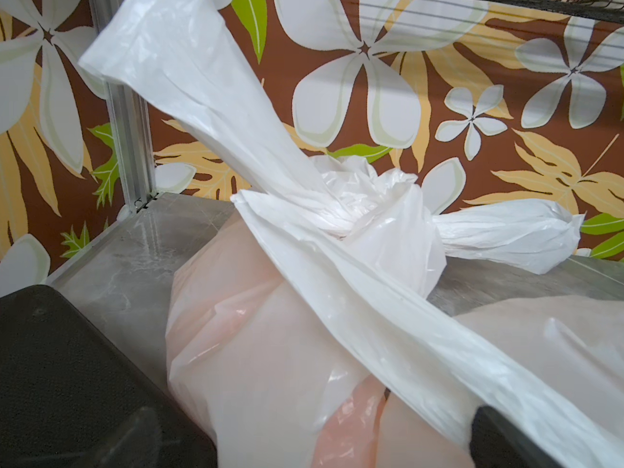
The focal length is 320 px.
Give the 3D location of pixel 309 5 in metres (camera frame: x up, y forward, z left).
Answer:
(0.265, 0.410, 0.004)

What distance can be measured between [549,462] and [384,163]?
0.455 m

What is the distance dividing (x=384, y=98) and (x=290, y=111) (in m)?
0.133

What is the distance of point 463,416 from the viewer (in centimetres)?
9.7

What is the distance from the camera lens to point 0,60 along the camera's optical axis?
29.5 centimetres

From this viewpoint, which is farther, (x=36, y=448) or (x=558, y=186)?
(x=558, y=186)

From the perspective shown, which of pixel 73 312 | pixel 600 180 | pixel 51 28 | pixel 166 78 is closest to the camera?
pixel 166 78

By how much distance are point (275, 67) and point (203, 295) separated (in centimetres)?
35.6

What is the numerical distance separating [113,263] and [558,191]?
0.620 meters

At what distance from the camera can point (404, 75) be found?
0.439 meters

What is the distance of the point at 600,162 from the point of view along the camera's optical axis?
472 millimetres

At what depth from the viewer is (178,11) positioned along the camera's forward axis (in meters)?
0.113

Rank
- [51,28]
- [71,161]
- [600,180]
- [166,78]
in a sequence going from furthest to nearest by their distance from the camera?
[600,180]
[71,161]
[51,28]
[166,78]

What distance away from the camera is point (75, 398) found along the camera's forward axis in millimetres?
158

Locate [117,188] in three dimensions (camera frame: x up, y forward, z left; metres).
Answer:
(0.064, 0.488, 0.295)

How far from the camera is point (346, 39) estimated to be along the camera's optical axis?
1.392 feet

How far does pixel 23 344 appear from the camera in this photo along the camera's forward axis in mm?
180

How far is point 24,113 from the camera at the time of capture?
32.4 cm

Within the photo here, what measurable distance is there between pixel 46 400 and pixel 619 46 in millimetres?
643

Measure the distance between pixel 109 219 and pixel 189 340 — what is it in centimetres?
38.7

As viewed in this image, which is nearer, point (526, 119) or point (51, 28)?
point (51, 28)

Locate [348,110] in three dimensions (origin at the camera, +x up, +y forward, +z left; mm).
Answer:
(164, 465, -52)
